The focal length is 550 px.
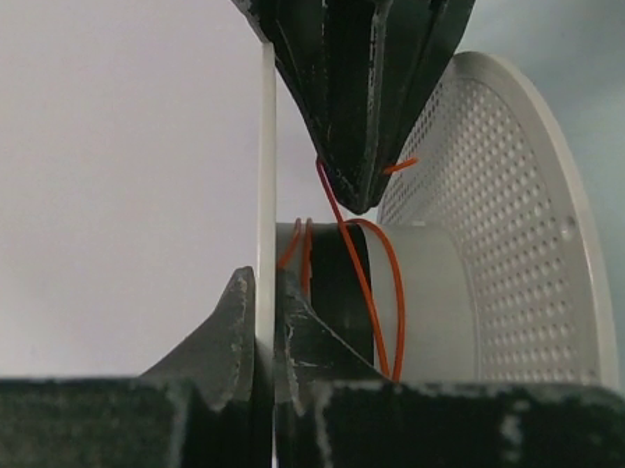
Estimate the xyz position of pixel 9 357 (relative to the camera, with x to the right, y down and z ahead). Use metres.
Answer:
(-0.215, 0.088, 0.373)

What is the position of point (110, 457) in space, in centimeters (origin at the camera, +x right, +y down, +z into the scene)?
(-1.2, 1.3, 3.1)

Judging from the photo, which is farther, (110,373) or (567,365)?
(110,373)

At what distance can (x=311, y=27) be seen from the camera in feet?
0.614

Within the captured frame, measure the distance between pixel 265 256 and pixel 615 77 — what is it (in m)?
0.197

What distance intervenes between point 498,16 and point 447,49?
0.527 ft

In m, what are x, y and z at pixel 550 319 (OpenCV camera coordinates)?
(0.056, 0.020, 0.134)

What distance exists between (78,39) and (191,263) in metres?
0.201

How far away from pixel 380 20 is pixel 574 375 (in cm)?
10.4

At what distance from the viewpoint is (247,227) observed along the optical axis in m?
0.449

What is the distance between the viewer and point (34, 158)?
0.394m

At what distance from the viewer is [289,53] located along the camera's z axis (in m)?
0.197

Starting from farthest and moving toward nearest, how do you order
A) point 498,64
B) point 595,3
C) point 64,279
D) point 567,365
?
point 64,279 → point 595,3 → point 498,64 → point 567,365

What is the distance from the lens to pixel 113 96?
421 mm

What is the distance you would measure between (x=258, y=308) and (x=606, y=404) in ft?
0.268

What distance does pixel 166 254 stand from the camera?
1.386ft

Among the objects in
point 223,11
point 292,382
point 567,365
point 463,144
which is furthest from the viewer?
point 223,11

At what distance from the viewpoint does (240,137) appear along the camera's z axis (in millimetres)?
456

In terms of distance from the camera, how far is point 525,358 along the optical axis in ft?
0.487

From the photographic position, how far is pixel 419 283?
0.182 meters

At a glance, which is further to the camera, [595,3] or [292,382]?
[595,3]

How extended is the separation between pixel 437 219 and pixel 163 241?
0.884 ft

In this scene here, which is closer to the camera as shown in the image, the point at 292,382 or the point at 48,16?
the point at 292,382
